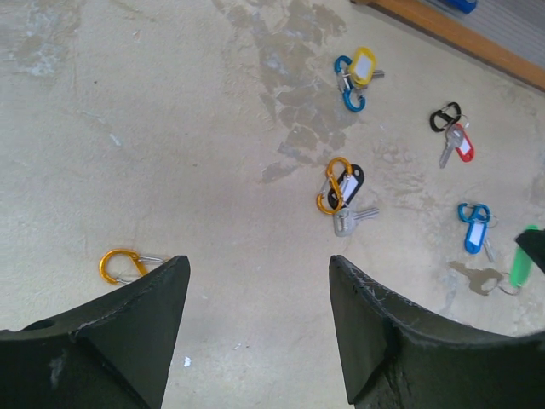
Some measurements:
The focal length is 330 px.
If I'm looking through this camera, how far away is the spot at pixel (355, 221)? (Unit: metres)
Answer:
It's roughly 0.30m from the lens.
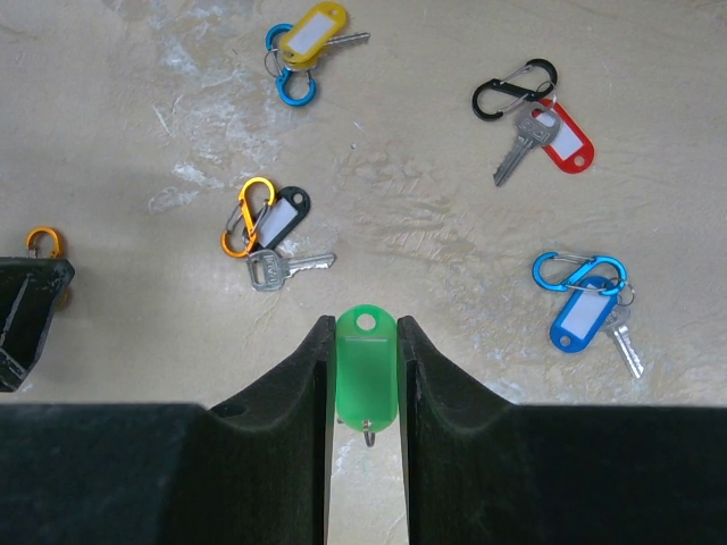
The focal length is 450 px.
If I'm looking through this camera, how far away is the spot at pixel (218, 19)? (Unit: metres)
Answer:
It's roughly 0.27m from the lens.
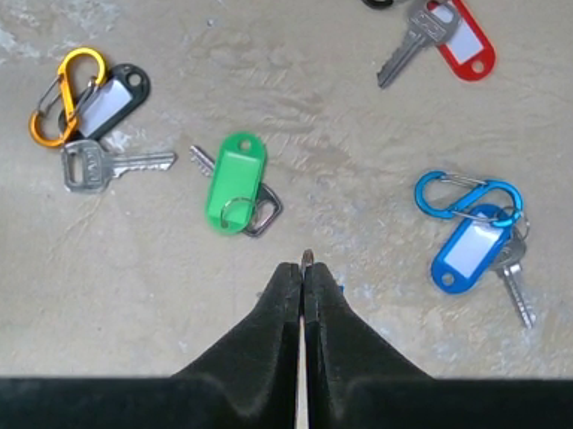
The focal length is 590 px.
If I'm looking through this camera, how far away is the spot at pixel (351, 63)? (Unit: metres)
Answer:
It's roughly 0.28m from the lens.
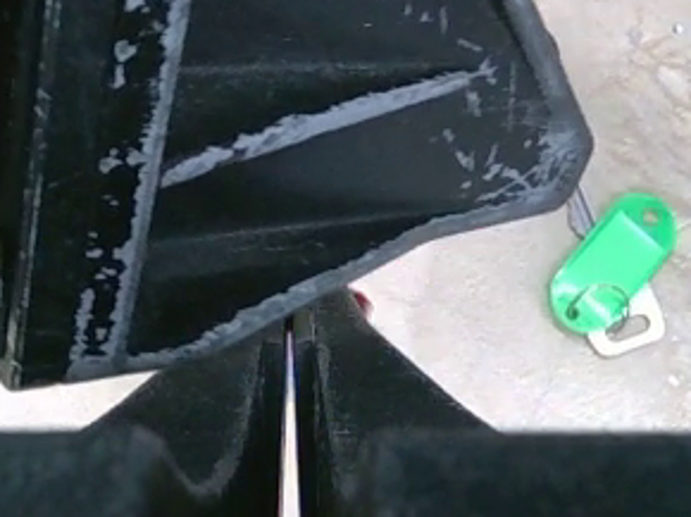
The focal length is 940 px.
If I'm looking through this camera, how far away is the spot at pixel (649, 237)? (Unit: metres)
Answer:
It's roughly 0.29m from the lens.
